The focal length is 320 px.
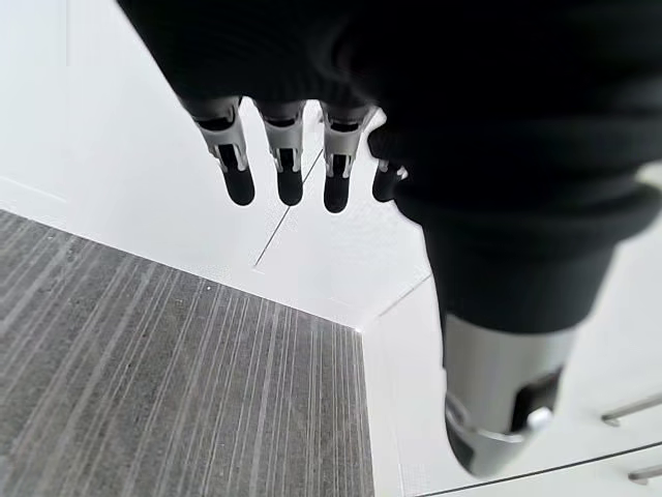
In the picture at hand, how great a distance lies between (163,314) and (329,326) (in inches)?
16.26

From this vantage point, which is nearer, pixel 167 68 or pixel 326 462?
pixel 167 68

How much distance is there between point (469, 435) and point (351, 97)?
81 mm

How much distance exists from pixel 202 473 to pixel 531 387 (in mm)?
648

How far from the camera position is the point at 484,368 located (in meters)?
0.063

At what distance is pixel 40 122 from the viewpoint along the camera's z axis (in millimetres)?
540

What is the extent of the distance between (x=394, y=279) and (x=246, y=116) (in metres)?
0.479

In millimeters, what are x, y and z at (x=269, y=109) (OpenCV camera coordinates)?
(-27, -65, 132)

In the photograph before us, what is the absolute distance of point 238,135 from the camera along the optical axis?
13.2 cm

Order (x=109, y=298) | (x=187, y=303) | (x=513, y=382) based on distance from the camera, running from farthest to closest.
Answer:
(x=187, y=303) > (x=109, y=298) > (x=513, y=382)

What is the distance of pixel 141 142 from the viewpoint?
55.6cm

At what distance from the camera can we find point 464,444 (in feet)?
0.247

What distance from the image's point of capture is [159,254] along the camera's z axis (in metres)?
0.742

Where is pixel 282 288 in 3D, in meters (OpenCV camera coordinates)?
(-0.133, 0.056, 0.821)

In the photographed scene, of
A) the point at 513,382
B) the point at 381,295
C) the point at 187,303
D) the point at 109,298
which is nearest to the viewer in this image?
the point at 513,382

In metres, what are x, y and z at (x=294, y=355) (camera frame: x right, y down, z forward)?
(-0.099, 0.219, 0.783)

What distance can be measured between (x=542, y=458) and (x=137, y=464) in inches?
23.88

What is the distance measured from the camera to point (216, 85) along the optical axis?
7.5 centimetres

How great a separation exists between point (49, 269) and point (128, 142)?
0.308 metres

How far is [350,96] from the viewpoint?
7.1cm

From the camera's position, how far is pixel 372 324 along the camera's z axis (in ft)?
3.024

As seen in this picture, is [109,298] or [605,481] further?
[109,298]

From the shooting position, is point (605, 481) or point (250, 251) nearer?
point (605, 481)
